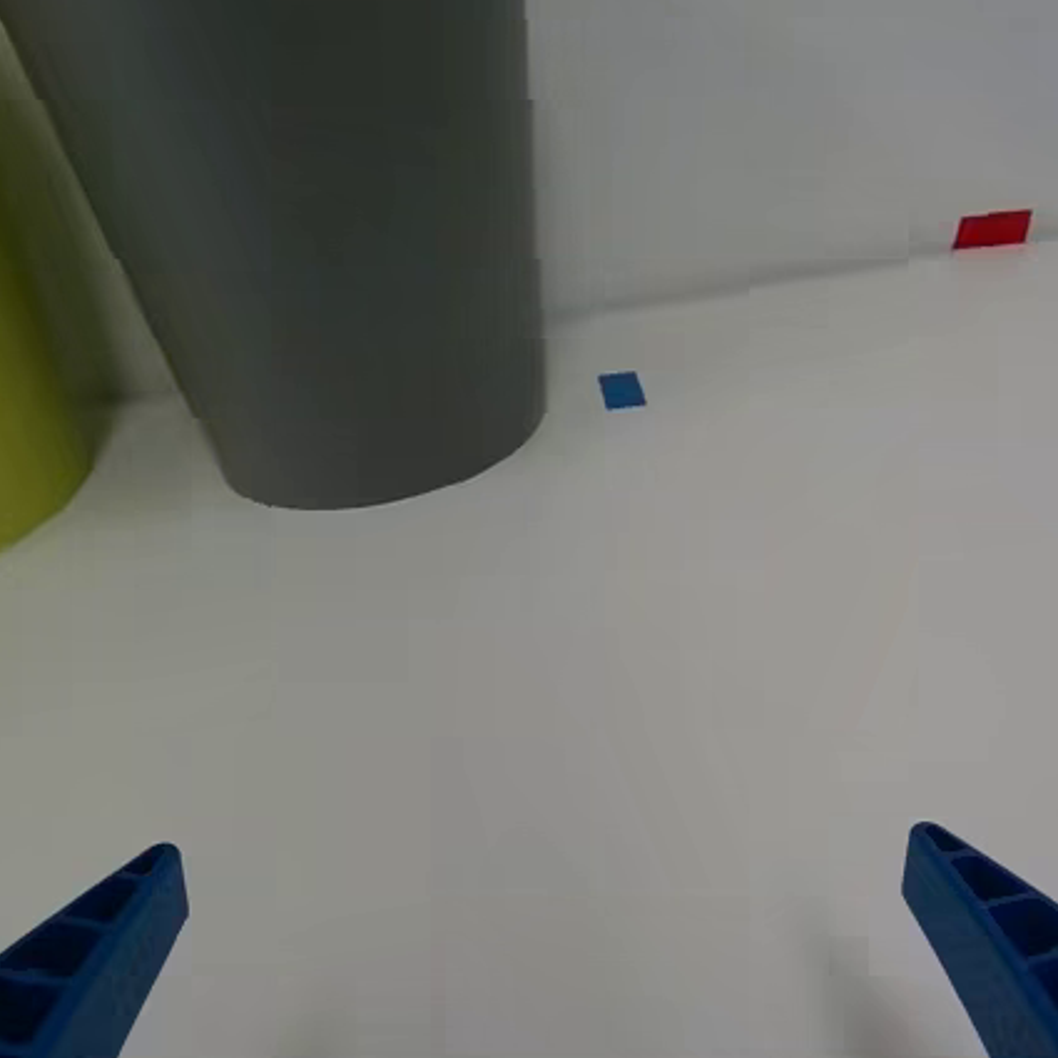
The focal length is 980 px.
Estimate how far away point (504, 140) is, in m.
0.36
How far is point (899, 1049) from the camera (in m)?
0.19
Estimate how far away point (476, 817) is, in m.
0.26
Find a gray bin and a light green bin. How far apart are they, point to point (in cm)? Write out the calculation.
Gray bin: at (314, 158), depth ≈ 31.9 cm
Light green bin: at (3, 357), depth ≈ 39.8 cm
Gap across the image ≈ 15.4 cm
Depth gap = 39.8 - 31.9 = 7.9 cm
Distance = sqrt(gap across the image^2 + depth gap^2) = sqrt(15.4^2 + 7.9^2) = 17.3 cm
